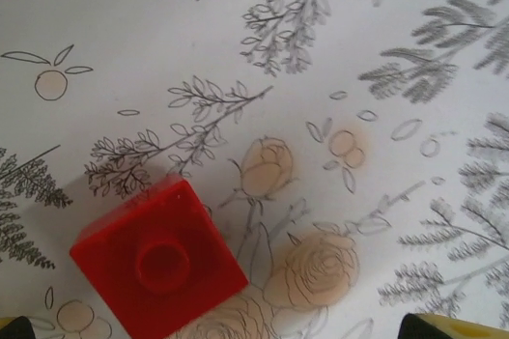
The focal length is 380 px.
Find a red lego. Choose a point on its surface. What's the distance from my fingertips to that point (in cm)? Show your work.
Where the fingertips would meet: at (215, 333), depth ≈ 9.4 cm
Red lego: at (156, 258), depth ≈ 9.1 cm
Ahead = object depth − fingertip depth = 9.1 − 9.4 = -0.3 cm
Right of the fingertips ≈ -1.4 cm
Down from the fingertips ≈ -1.9 cm
Total distance = √(ahead² + right² + down²) = √((-0.3)² + (-1.4)² + (-1.9)²) = 2.4 cm
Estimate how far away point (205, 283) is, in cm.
9.3
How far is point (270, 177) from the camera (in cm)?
11.6
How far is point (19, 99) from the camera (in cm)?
10.0
